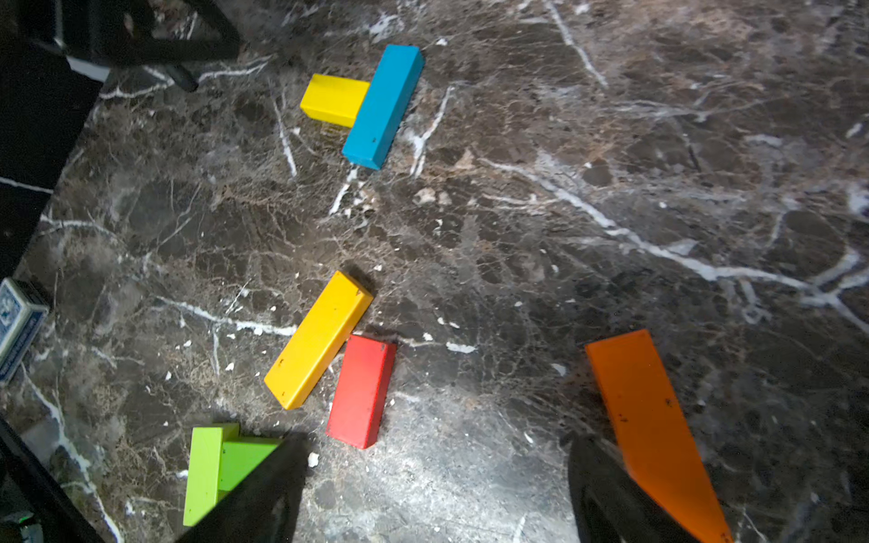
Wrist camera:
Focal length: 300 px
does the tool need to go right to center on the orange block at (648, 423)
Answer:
yes
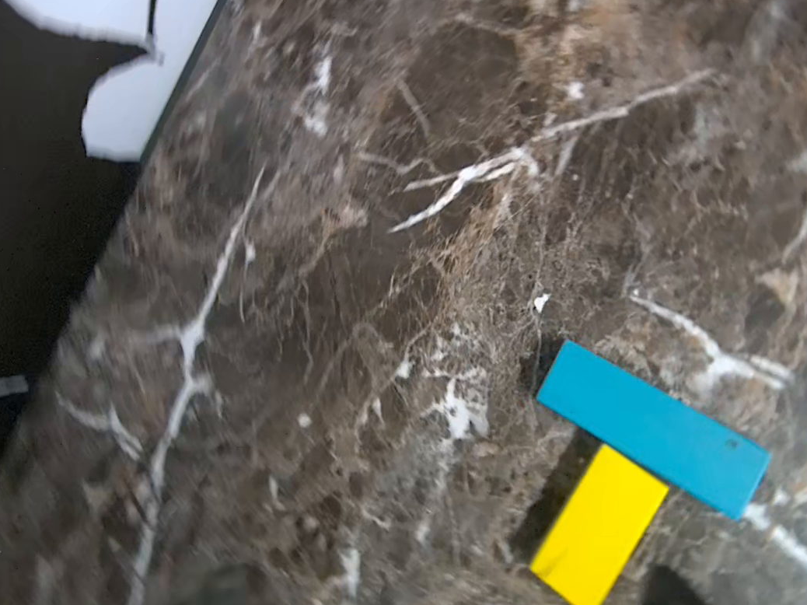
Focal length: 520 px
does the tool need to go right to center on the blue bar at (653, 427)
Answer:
yes
